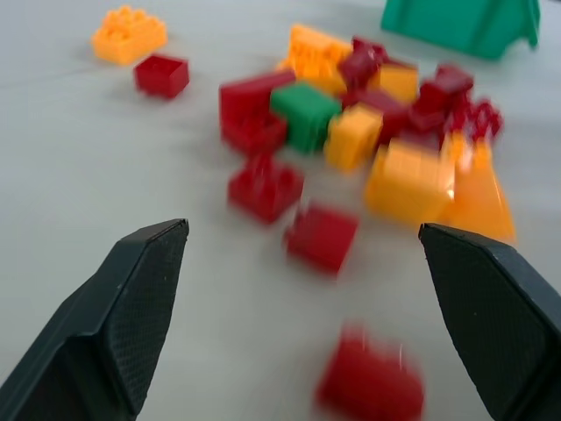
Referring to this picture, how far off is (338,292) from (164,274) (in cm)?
9.2

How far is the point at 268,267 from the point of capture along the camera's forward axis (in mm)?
160

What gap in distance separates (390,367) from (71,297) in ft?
0.32

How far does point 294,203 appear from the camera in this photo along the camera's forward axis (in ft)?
0.62

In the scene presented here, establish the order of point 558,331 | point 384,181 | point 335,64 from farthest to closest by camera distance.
point 335,64 > point 384,181 > point 558,331

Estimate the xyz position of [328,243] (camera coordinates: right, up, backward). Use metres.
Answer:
(0.022, -0.014, -0.156)

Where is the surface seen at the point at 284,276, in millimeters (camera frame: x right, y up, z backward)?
(2, -29, -157)

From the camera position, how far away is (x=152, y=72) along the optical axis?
247 mm

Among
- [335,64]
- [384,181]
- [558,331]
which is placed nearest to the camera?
[558,331]

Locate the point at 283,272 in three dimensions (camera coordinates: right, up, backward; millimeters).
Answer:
(1, -28, -158)

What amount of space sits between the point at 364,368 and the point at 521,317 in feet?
0.21

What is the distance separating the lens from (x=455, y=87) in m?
0.24

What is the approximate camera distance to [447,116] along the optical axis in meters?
0.24

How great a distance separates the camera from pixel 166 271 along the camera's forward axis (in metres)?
0.08

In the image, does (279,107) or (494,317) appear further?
(279,107)

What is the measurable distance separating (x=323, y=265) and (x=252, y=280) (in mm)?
33

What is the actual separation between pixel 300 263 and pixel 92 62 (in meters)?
0.26

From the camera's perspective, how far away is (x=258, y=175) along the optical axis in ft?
0.59

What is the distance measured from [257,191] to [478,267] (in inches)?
4.55

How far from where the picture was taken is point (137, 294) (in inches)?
2.62

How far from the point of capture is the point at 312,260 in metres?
0.16

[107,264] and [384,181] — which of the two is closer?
[107,264]

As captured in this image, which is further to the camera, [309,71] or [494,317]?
[309,71]
